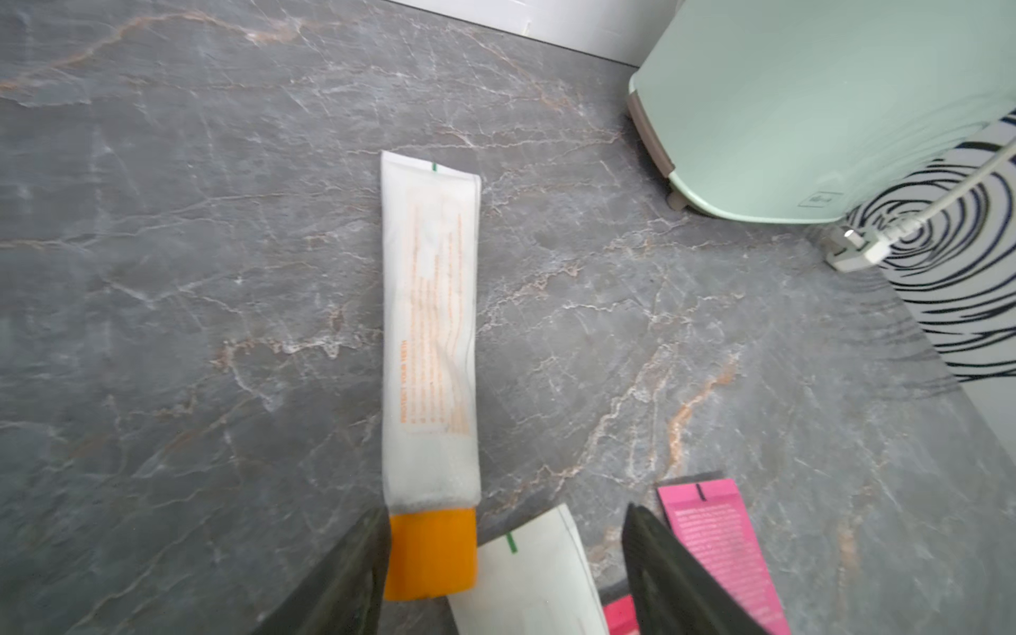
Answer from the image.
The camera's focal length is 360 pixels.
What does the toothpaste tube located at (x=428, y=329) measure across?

32 mm

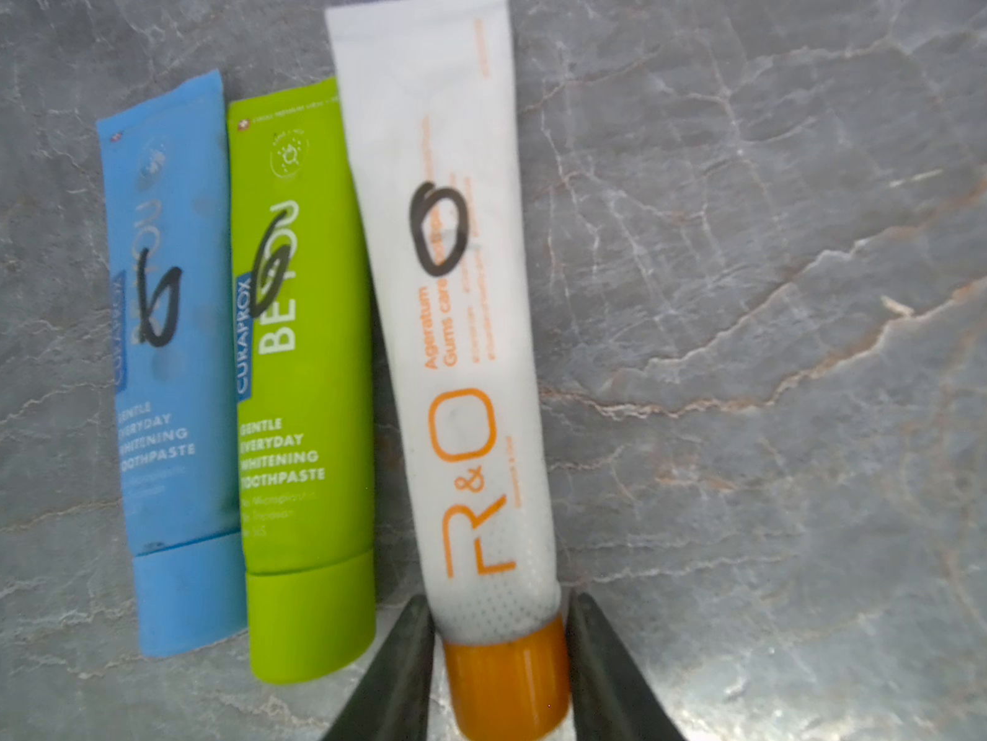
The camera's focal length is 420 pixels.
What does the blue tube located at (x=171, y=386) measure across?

32 mm

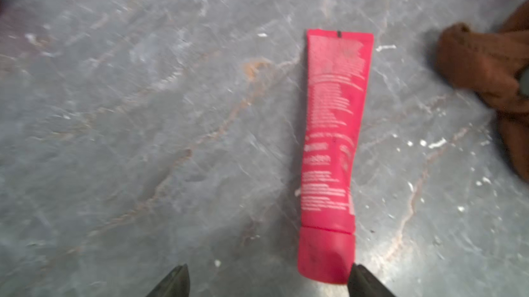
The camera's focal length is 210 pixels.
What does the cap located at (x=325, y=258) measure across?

27 mm

